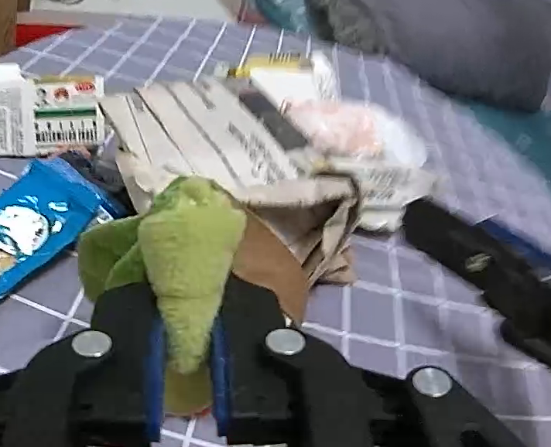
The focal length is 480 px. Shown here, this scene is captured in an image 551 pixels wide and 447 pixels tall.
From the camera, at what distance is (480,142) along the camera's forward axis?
1.560ft

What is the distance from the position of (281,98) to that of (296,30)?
1.129m

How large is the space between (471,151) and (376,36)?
31.14 inches

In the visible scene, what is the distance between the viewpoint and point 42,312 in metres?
0.198

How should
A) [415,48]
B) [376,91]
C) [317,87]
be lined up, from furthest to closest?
[415,48]
[376,91]
[317,87]

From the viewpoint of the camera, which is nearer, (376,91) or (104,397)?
(104,397)

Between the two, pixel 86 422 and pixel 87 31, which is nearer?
pixel 86 422

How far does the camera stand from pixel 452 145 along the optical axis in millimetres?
451

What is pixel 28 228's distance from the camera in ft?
0.682

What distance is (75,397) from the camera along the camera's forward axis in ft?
0.218

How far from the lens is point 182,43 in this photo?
0.442m

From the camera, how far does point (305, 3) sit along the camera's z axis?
1.393m

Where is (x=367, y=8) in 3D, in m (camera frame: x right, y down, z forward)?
(0.258, -0.543, 1.139)

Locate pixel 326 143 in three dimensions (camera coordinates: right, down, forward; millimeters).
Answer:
(32, -48, 287)

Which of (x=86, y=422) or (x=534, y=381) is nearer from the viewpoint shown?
(x=86, y=422)

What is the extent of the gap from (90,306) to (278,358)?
15.8cm

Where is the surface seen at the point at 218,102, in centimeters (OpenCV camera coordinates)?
(-3.2, -6.8, 26.3)

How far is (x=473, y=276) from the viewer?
0.137 m

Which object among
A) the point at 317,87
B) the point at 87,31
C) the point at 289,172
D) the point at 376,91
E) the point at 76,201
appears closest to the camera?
the point at 76,201

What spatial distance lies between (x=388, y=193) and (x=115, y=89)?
220mm

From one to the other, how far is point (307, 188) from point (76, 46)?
0.288 meters

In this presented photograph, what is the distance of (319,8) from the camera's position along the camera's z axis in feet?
4.164
